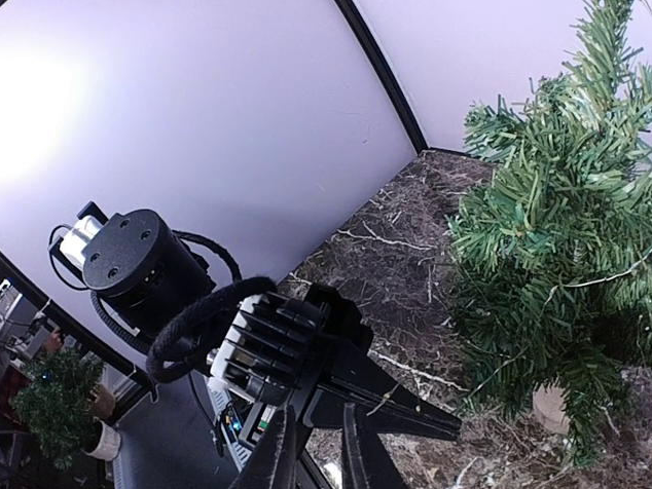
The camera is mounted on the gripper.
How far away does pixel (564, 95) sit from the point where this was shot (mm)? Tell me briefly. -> The range from the camera to pixel (564, 95) is 147 millimetres.
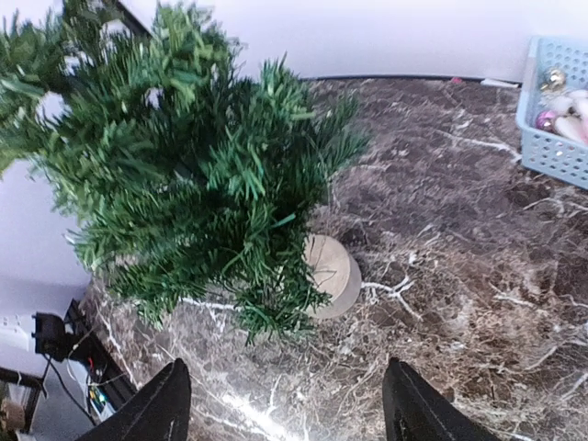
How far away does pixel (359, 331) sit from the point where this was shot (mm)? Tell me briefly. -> The range from the camera to pixel (359, 331) is 352 millimetres.
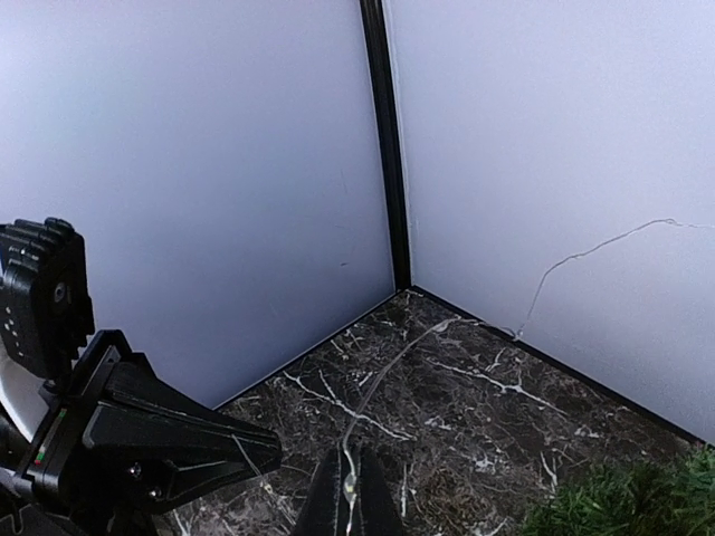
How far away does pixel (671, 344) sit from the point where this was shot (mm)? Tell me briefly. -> The range from the camera to pixel (671, 344) is 439 millimetres.
